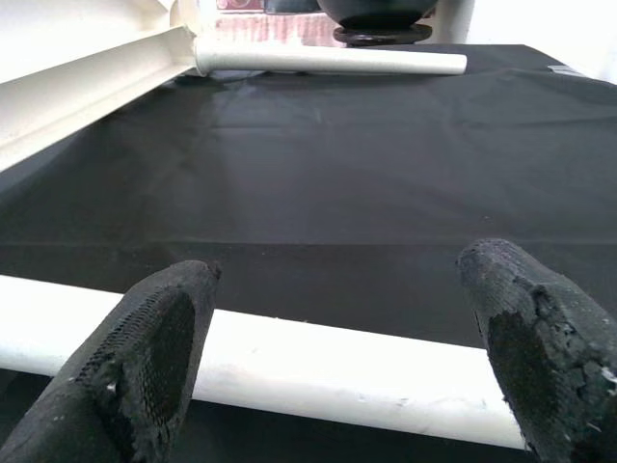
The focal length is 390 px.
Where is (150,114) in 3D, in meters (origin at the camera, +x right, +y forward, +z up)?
(-0.191, 0.475, 0.137)

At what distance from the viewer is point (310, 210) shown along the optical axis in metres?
0.297

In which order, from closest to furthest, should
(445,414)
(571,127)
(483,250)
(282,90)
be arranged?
(483,250) < (445,414) < (571,127) < (282,90)

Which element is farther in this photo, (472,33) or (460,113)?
(472,33)

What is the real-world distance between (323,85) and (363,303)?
0.409 metres

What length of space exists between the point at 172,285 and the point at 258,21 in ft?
4.329

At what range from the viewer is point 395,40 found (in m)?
1.075

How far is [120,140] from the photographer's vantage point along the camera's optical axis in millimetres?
415

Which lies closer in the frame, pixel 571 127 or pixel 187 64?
pixel 571 127

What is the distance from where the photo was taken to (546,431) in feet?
0.222

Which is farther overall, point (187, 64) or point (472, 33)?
point (472, 33)

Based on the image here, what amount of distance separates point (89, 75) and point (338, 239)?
12.36 inches

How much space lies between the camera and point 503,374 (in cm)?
8.0

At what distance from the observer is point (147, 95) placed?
537 mm

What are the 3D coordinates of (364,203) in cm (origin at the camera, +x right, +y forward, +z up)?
(4.4, 30.3, 1.9)

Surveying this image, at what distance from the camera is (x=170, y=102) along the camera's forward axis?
20.10 inches

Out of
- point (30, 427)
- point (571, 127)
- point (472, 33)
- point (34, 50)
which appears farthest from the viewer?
point (472, 33)

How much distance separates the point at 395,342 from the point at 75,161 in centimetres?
35.4

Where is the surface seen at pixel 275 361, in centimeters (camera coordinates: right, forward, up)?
(-1.2, 14.3, -4.9)

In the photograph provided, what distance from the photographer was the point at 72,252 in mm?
266

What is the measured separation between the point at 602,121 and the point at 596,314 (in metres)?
0.441

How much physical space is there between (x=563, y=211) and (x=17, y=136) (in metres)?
0.430

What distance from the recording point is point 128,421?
2.44 inches
